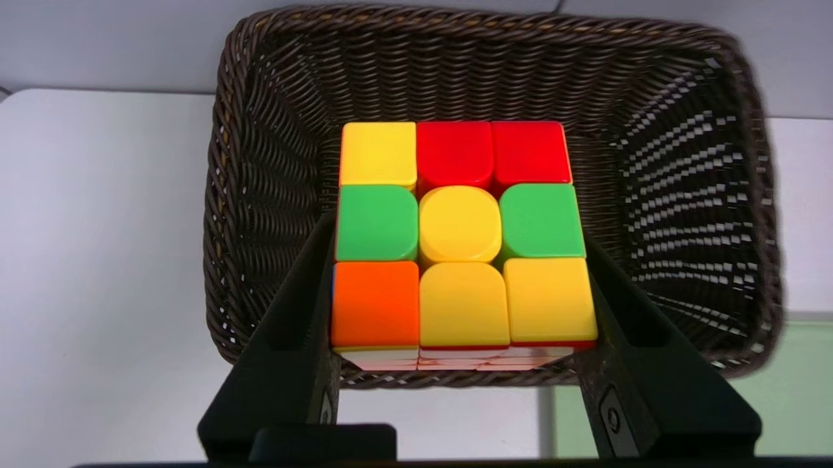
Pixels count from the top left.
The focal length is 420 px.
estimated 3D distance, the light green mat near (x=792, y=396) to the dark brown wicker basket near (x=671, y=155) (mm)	204
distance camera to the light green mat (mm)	304
